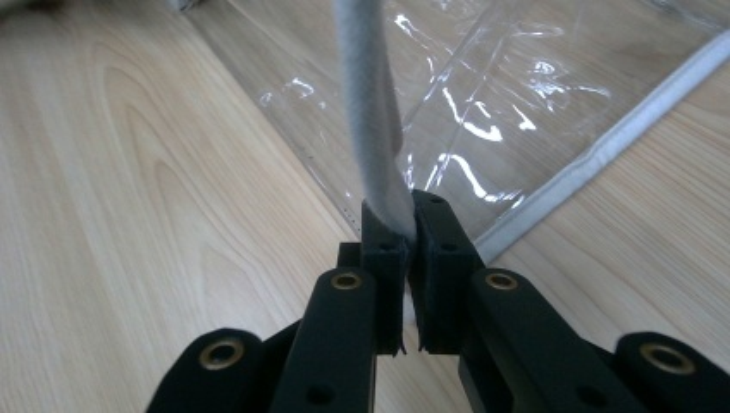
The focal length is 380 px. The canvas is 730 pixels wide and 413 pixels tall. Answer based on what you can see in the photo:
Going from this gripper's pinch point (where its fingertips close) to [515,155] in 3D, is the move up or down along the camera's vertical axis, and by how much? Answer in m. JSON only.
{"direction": "up", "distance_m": 0.029}

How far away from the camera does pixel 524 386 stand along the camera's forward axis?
0.051 metres

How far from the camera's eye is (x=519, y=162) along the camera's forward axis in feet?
0.545

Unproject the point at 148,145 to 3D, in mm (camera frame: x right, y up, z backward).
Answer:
(-116, 33, -200)

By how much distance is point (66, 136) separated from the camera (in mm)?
211

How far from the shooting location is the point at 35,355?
0.524 ft

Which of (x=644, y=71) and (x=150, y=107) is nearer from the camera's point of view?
(x=644, y=71)

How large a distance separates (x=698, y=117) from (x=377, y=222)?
16.6 centimetres

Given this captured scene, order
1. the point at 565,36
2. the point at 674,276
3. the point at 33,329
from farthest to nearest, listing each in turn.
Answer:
1. the point at 565,36
2. the point at 33,329
3. the point at 674,276

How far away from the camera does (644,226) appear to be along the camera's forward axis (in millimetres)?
148

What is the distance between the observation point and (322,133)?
0.615ft

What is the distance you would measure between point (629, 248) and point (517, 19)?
13.2 cm

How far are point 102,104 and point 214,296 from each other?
14.6cm

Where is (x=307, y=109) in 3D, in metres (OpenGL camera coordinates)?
(-0.030, 0.050, -0.195)

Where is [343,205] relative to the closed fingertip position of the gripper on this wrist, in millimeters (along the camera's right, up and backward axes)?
(-18, 7, -57)

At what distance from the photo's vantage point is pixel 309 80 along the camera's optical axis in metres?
0.204

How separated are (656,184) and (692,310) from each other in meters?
0.051

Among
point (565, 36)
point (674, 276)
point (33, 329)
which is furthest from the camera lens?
point (565, 36)

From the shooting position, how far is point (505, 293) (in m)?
0.070

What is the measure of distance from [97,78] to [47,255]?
0.374ft

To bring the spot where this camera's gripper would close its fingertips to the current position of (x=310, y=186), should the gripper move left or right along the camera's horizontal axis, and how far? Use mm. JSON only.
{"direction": "left", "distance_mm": 34}

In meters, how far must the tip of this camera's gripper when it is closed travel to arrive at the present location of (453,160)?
0.072

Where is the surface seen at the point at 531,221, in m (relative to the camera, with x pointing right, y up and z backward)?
(0.069, -0.006, -0.155)

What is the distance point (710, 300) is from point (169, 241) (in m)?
0.220

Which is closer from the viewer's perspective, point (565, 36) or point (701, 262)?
point (701, 262)

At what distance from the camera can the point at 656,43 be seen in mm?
182

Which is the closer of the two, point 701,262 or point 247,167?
point 701,262
